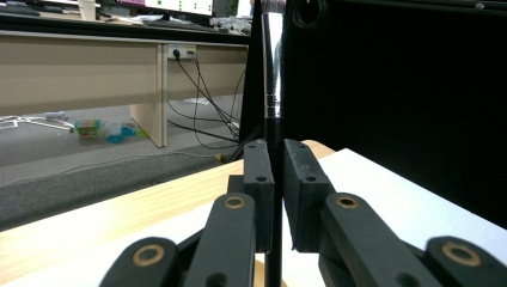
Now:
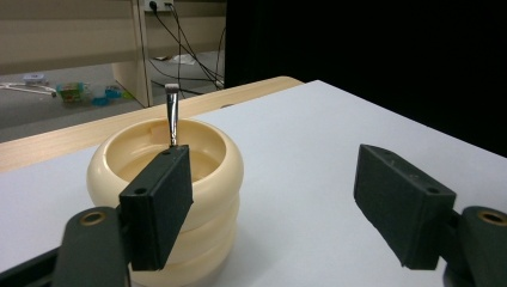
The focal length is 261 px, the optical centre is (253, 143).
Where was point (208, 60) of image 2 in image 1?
[223, 102]
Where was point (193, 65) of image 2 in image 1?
[207, 105]
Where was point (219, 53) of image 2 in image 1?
[235, 97]
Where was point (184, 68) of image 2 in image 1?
[200, 109]
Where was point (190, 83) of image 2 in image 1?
[204, 123]
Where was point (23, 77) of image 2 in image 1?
[45, 112]
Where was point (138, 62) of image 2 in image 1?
[156, 104]
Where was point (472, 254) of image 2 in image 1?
on the gripper
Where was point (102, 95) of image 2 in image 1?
[117, 132]
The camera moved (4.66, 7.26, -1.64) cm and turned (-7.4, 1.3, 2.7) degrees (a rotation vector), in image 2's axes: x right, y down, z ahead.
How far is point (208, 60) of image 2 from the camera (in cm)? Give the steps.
In image 1: (223, 102)
Lens distortion: small
Without the rotation = (223, 102) rotated by (7.4, -1.3, -2.7) degrees = (213, 68)
Shift in y = 68 - 60 = 8 px, too small to triangulate
Depth: about 202.9 cm
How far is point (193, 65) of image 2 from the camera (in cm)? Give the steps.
In image 1: (207, 105)
Lens distortion: small
Without the rotation = (207, 105) rotated by (7.4, -1.3, -2.7) degrees = (197, 72)
Shift in y = 72 - 65 = 7 px, too small to triangulate
Depth: about 234.8 cm
